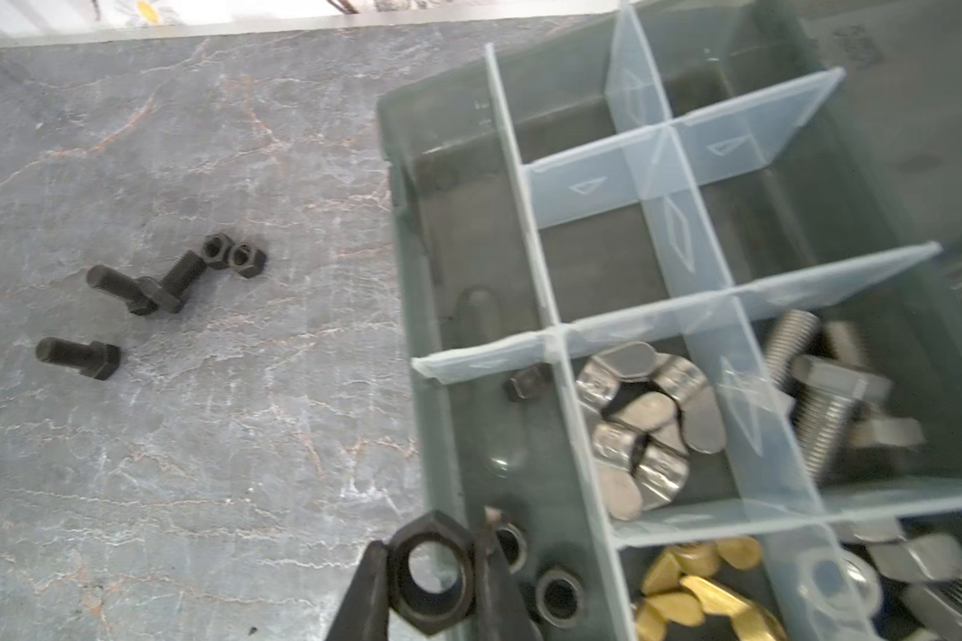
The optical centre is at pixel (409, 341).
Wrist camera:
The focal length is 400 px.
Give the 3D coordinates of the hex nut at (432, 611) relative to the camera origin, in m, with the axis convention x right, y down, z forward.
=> [0.001, 0.049, 0.075]
